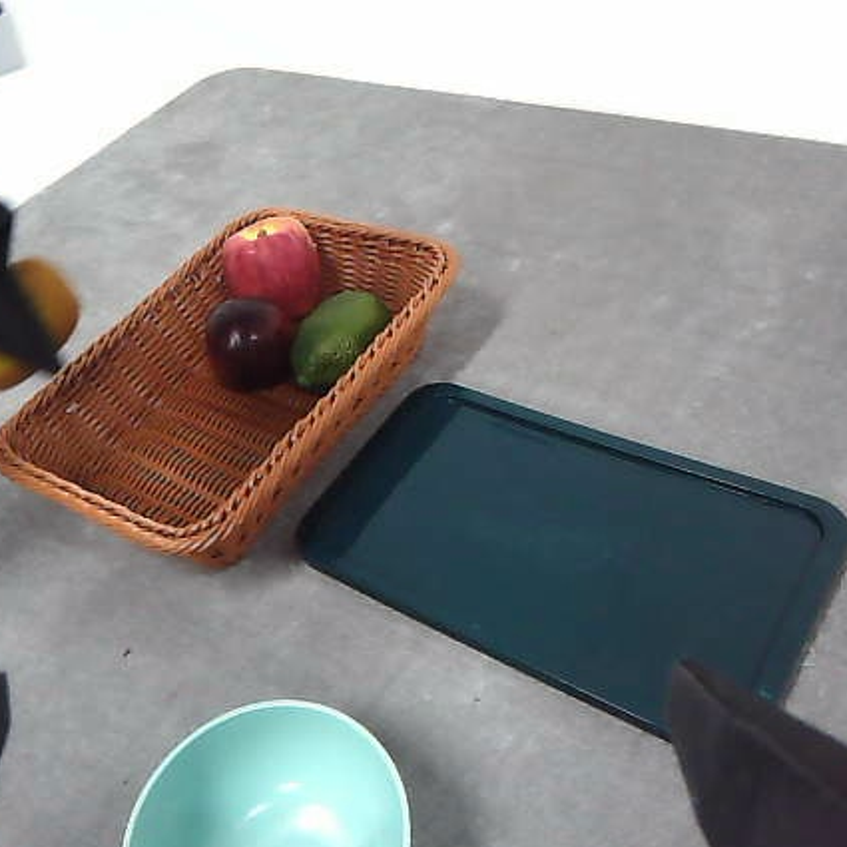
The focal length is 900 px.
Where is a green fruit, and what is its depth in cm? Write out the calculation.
Position in the image: (337, 337)
Edge pixels: (294, 381), (370, 293)
Apparent span = sqrt((370 - 294)^2 + (381 - 293)^2) = 116 px
Actual span: about 7.5 cm
Depth = focal length * actual span / apparent span = 900 * 7.5 / 116 = 58.2 cm
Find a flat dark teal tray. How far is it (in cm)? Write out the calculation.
Position in the image: (576, 555)
Edge pixels: (359, 448), (807, 647)
Apparent span = sqrt((807 - 359)^2 + (647 - 448)^2) = 490 px
Actual span: about 27.2 cm
Depth = focal length * actual span / apparent span = 900 * 27.2 / 490 = 50.0 cm
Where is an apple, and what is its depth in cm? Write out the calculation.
Position in the image: (276, 266)
Edge pixels: (224, 269), (321, 269)
Apparent span = 321 - 224 = 97 px
Actual span: about 6.8 cm
Depth = focal length * actual span / apparent span = 900 * 6.8 / 97 = 63.1 cm
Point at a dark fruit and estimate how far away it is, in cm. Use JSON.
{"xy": [252, 341], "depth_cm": 58.0}
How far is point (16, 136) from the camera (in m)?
1.401
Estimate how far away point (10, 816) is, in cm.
45.6
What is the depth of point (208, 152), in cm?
89.6
